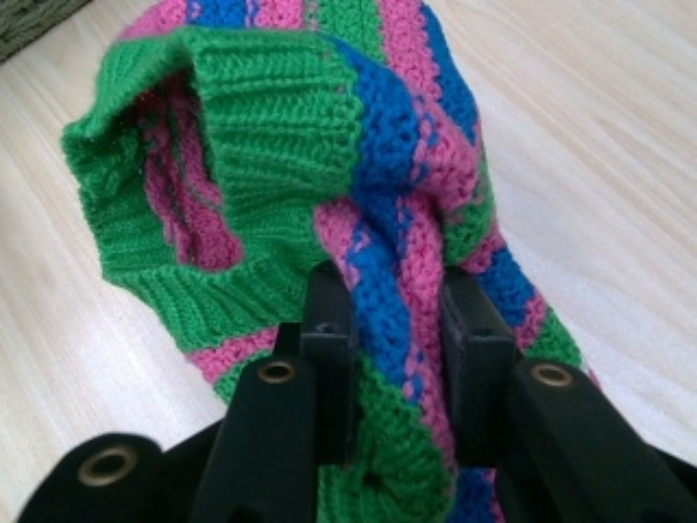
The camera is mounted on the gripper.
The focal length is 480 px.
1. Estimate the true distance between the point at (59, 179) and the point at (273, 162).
~0.217 m
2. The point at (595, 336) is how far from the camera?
~0.196 m
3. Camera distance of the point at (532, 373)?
~0.068 m
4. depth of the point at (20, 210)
~0.243 m
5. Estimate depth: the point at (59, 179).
~0.246 m
